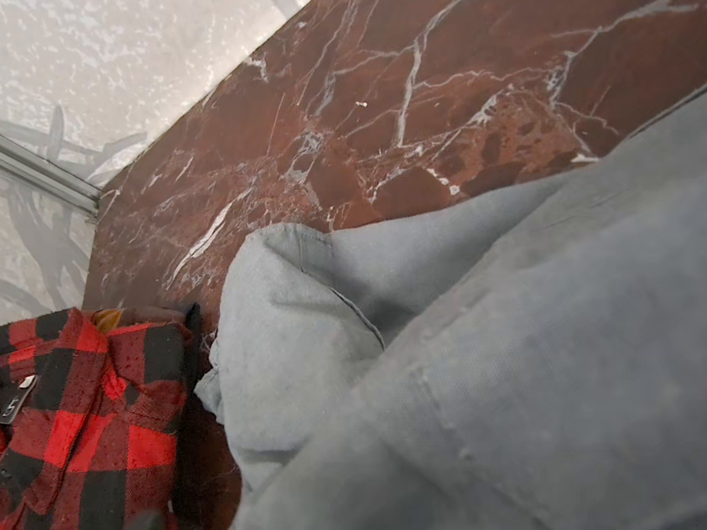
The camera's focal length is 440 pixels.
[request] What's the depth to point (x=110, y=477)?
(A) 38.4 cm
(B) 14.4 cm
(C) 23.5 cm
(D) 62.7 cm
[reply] (C)
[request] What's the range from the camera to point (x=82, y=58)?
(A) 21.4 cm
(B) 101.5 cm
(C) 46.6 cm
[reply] (C)
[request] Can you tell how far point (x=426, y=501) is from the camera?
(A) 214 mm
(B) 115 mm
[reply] (B)
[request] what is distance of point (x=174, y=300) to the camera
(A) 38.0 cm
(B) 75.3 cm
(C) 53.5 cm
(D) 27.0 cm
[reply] (A)
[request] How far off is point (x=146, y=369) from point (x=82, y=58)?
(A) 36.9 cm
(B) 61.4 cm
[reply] (A)
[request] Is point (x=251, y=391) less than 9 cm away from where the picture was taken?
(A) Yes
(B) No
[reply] (B)
